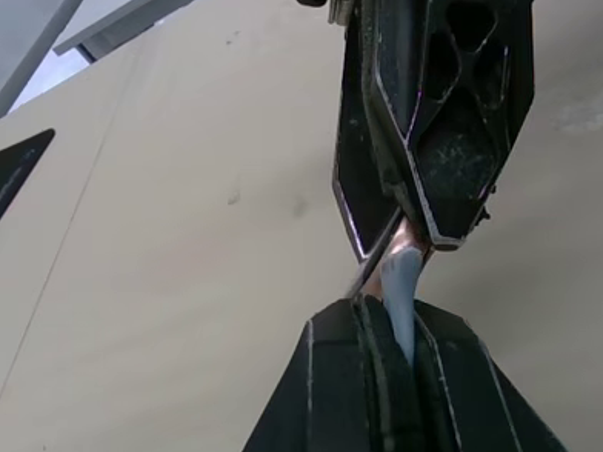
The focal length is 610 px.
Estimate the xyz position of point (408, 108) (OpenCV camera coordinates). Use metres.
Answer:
(0.016, -0.018, 0.094)

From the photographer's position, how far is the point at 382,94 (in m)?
0.098

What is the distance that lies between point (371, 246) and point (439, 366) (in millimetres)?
57

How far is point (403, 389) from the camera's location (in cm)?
6.8

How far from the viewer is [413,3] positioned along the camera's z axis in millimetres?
99

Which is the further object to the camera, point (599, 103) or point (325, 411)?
point (599, 103)

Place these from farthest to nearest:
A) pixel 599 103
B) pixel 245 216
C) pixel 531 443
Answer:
pixel 245 216, pixel 599 103, pixel 531 443

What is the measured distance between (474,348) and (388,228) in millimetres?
39

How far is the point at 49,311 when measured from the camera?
14.50 inches

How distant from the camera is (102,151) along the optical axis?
50.0cm

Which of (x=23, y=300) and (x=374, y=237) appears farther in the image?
(x=23, y=300)

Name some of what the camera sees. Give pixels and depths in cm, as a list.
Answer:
- strap [402, 295]: 8.5 cm

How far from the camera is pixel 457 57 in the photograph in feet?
0.317

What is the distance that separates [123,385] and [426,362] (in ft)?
0.808

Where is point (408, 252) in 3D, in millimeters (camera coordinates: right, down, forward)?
(16, 4, 92)

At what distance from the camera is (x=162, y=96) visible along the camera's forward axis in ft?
1.675

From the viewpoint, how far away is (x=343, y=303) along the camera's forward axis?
9.2cm

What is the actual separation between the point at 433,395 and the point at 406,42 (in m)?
0.057
